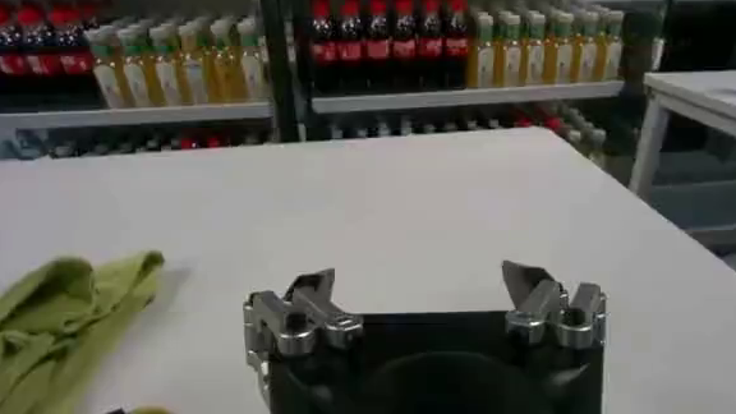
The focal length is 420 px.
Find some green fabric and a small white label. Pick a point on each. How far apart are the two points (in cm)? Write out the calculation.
Green fabric: at (67, 309), depth ≈ 32.8 cm
Small white label: at (134, 74), depth ≈ 107.5 cm
Gap across the image ≈ 58.4 cm
Depth gap = 107.5 - 32.8 = 74.7 cm
Total distance = √(gap across the image² + depth gap²) = √(58.4² + 74.7²) = 94.8 cm
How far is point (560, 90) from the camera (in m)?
1.194
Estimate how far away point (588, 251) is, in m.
0.417
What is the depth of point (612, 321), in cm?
33.2
